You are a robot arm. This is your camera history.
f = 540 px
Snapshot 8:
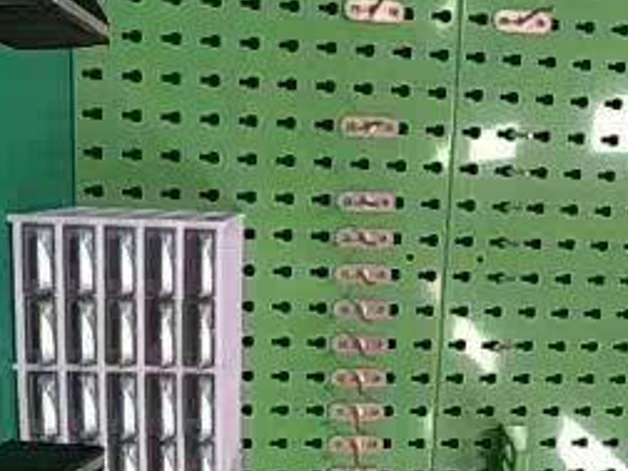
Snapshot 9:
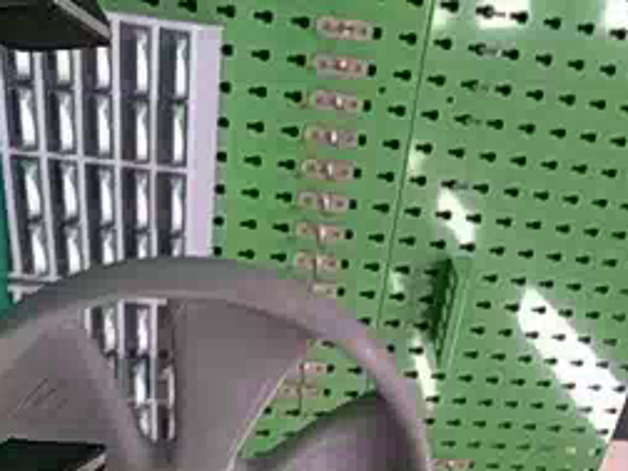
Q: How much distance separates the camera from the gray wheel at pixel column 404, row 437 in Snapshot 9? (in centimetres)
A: 30.9 centimeters
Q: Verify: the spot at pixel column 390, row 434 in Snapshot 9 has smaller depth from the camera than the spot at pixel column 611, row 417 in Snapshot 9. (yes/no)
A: yes
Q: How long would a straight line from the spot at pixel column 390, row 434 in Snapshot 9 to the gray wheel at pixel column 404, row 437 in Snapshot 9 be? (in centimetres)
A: 1.4 centimeters
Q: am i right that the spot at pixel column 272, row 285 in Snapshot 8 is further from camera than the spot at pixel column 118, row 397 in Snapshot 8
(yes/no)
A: yes
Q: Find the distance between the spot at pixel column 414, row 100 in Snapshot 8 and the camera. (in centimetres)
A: 71.3 centimeters
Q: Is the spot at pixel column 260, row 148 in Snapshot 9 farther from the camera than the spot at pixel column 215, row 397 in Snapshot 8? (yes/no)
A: yes
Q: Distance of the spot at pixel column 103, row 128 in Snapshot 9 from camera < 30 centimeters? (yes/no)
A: no
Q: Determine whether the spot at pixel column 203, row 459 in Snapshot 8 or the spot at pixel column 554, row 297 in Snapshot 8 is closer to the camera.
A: the spot at pixel column 203, row 459 in Snapshot 8
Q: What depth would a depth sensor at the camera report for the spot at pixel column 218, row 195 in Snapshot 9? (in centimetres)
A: 82.7 centimeters
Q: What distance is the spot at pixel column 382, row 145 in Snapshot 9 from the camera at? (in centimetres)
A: 79.4 centimeters
